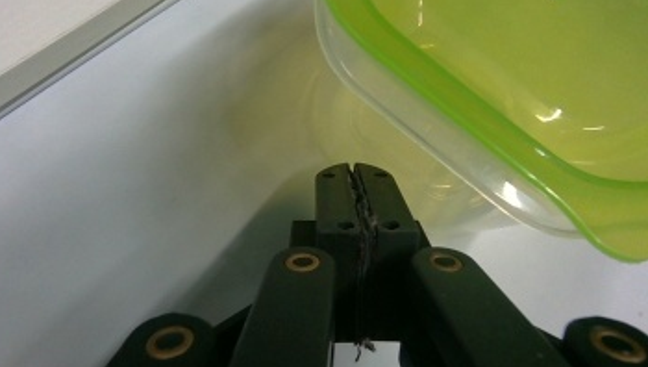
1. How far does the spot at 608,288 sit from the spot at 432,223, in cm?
Close to 6.8cm.
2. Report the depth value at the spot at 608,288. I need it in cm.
13.2cm from the camera.
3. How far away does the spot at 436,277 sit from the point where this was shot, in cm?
About 6.9cm.
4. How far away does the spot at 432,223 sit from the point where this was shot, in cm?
Roughly 11.5cm.
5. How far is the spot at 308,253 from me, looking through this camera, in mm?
Its depth is about 75mm.
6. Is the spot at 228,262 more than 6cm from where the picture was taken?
Yes
